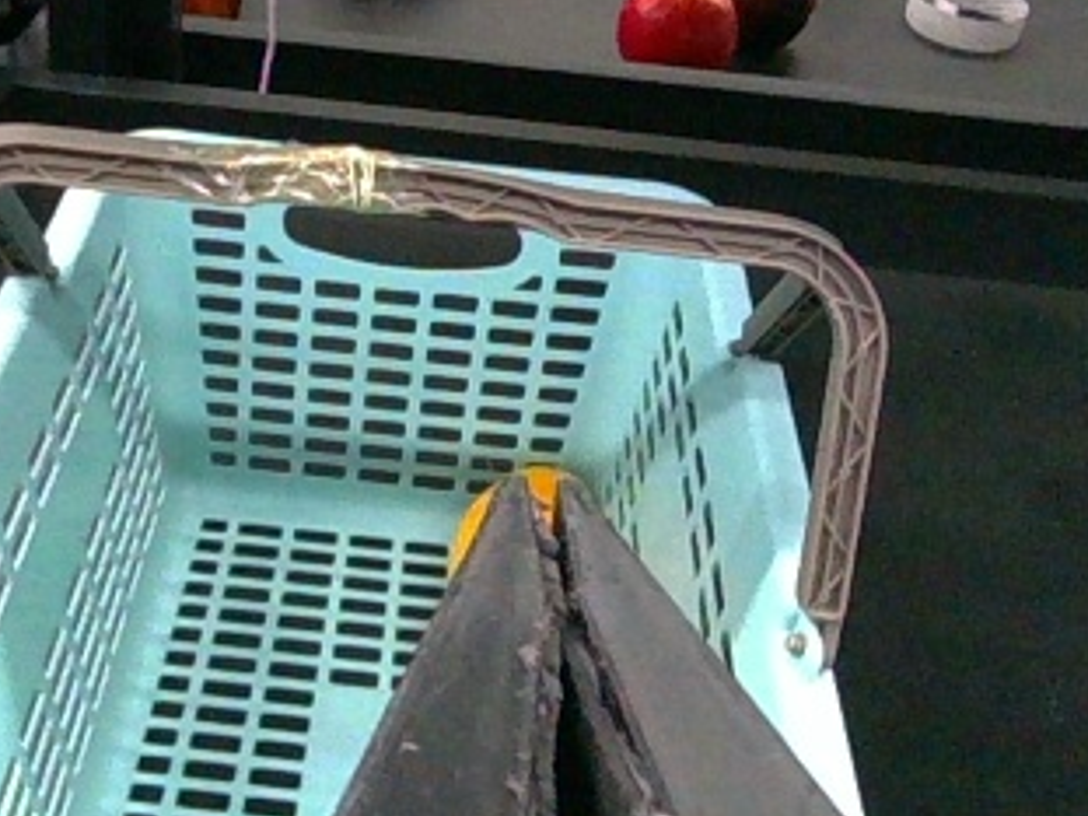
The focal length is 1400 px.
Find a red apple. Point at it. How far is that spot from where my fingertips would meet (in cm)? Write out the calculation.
Where the fingertips would meet: at (531, 510), depth ≈ 10.2 cm
Red apple: at (676, 19), depth ≈ 112.6 cm
Forward = object depth - fingertip depth = 112.6 - 10.2 = 102.4 cm
Right of the fingertips ≈ 22.1 cm
Down from the fingertips ≈ -21.0 cm
Total distance = √(forward² + right² + down²) = √(102.4² + 22.1² + (-21.0)²) = 106.8 cm
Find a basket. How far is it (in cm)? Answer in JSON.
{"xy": [201, 457], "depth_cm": 70.7}
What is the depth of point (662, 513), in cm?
57.0
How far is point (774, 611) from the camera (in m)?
0.431
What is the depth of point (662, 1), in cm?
113.3
